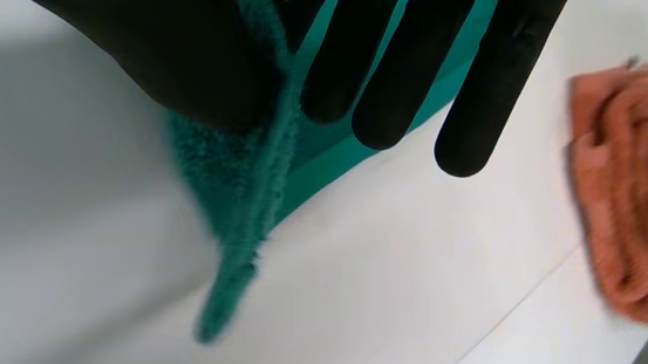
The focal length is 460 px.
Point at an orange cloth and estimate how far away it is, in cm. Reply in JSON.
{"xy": [625, 109], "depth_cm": 34.2}
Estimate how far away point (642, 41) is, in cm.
49.1
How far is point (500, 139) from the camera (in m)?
0.33
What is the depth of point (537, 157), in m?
0.35
